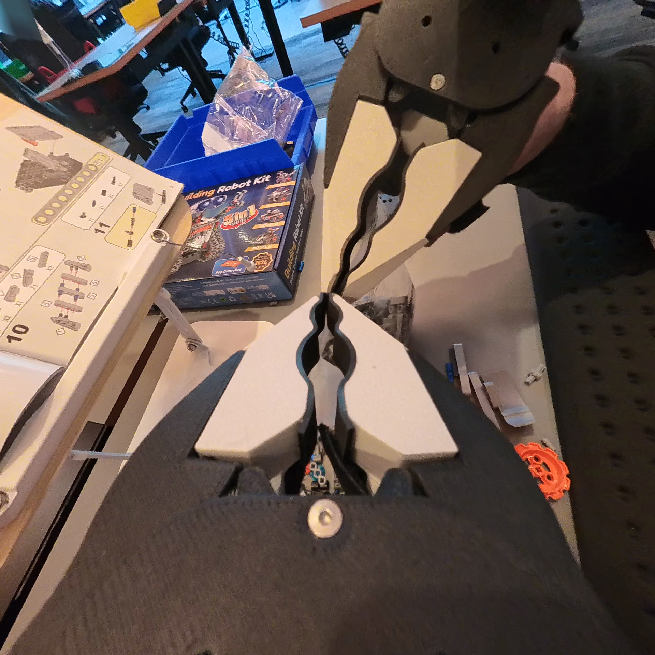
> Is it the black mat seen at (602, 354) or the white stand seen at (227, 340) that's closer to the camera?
the black mat
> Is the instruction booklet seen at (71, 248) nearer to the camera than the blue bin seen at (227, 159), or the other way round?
the instruction booklet
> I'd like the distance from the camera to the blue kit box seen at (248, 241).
379 mm
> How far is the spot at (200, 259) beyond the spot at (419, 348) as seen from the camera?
90 mm
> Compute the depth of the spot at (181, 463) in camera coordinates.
62 mm
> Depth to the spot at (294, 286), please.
384 mm
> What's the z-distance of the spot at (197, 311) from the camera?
431 mm
